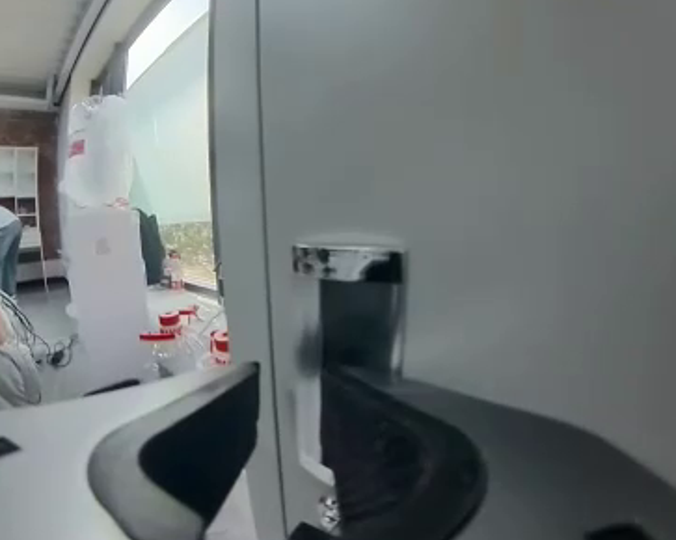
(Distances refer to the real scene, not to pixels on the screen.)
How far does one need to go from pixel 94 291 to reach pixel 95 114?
71.5 centimetres

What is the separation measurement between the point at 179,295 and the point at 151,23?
2198 mm

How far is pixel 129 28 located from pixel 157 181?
1653 mm

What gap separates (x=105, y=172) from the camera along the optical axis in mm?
826

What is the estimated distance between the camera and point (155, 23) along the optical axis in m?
1.37

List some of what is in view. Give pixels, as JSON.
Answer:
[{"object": "closed locker door", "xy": [585, 120]}]

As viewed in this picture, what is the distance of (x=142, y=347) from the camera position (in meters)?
0.99

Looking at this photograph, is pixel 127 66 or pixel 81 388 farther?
pixel 127 66

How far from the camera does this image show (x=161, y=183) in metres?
1.58

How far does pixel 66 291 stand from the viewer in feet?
7.92

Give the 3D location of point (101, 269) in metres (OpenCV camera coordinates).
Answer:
(-0.886, 0.026, 0.840)

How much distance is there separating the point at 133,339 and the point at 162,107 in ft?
4.97

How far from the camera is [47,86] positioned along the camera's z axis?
194.5 centimetres

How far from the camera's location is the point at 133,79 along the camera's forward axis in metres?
1.64

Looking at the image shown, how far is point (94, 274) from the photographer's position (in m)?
0.82

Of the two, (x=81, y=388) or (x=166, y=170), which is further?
(x=166, y=170)

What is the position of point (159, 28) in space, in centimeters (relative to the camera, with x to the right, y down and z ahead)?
(-129.5, -179.7, 135.2)

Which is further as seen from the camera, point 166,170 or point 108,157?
point 166,170
